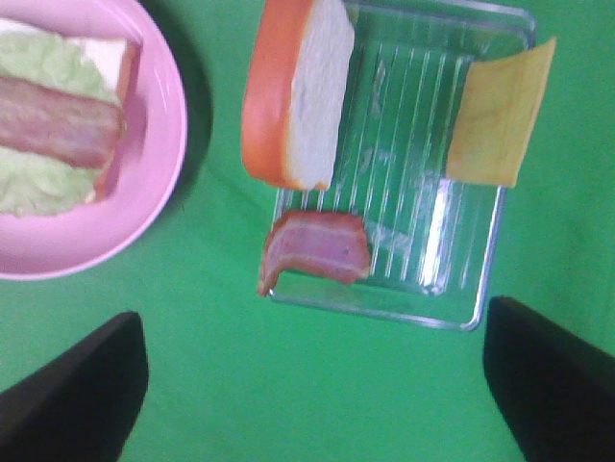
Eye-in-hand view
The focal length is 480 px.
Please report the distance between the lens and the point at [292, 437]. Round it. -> 35cm.
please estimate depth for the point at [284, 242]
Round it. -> 29cm.
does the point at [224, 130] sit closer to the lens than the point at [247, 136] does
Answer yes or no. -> No.
